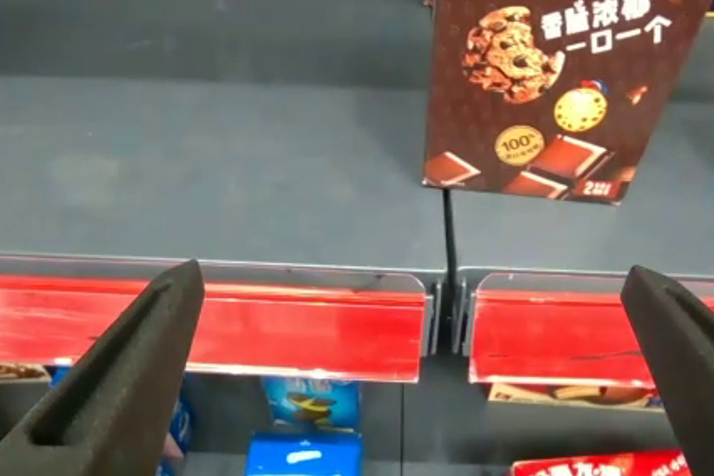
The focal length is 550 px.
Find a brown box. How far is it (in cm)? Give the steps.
Pixel: (557, 66)
Edges: (432, 82), (666, 100)
Apparent size = √((666 − 432)² + (100 − 82)²) = 235 px
Real size ≈ 8.7 cm
Distance = focal length × real size / apparent size = 550 × 8.7 / 235 = 20.4 cm
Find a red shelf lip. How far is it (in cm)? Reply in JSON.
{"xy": [331, 332], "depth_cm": 22.4}
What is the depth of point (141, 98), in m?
0.302
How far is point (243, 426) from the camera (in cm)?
61.5
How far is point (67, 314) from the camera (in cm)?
22.5
